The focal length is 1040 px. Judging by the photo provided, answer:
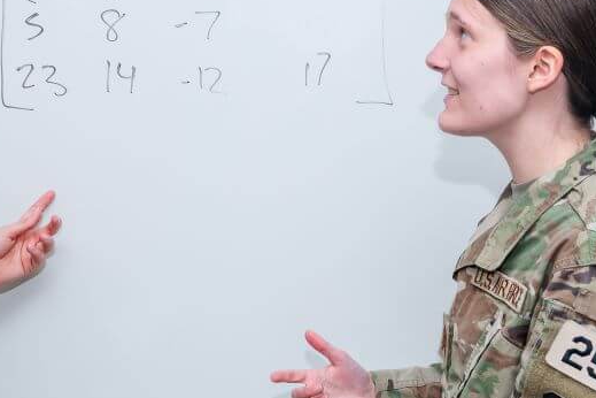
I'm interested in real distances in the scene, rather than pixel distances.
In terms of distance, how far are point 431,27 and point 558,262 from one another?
52 centimetres

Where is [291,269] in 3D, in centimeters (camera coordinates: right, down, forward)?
(-1, 11, 159)

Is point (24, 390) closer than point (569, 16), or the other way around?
point (569, 16)

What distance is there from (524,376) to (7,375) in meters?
0.79

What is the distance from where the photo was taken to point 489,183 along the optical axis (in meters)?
1.63

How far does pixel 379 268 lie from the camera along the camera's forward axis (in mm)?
1609

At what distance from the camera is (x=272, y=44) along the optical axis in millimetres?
1555

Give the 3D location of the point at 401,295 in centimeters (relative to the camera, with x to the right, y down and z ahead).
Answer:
(16, 15, 162)

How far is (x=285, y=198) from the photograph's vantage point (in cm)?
158

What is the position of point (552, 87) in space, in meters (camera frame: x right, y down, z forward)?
(0.30, -0.13, 1.28)

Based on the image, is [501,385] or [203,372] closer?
[501,385]

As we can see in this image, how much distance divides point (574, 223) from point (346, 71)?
493 millimetres

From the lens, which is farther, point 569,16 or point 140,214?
point 140,214

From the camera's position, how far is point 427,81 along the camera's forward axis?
5.22 ft

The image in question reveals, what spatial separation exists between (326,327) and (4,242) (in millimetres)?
504

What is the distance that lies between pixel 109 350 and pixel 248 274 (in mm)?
241

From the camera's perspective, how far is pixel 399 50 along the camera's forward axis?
1.58m

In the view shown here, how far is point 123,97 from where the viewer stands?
153 centimetres

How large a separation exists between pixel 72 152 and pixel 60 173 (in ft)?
0.12

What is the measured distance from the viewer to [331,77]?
5.15ft

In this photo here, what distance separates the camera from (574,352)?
1135 millimetres
